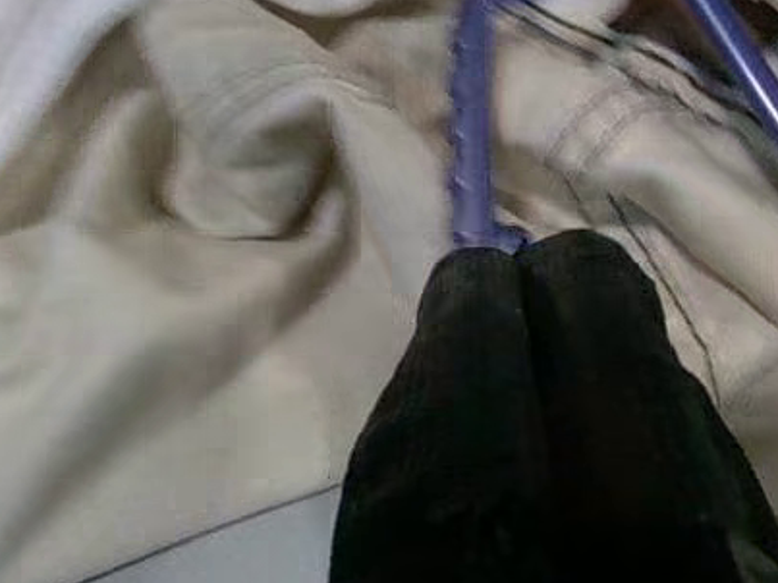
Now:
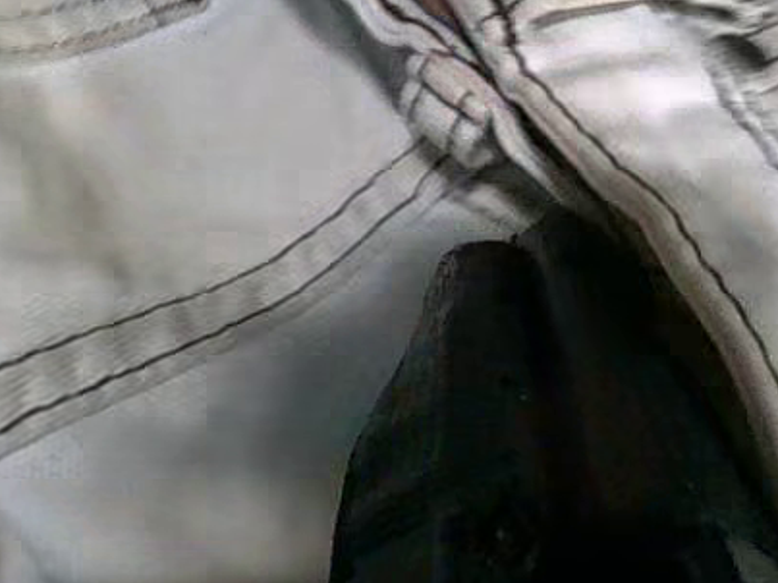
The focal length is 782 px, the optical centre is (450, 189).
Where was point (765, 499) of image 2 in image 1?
on the gripper
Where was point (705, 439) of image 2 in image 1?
on the gripper
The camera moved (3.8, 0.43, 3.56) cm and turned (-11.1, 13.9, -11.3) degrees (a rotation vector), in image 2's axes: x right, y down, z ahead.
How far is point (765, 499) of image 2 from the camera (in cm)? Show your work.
Match in image 1: it moves with the camera, so can't triangulate
Estimated depth ~ 6.3 cm
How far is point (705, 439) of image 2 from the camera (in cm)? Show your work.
Match in image 1: it moves with the camera, so can't triangulate
Estimated depth ~ 6.2 cm
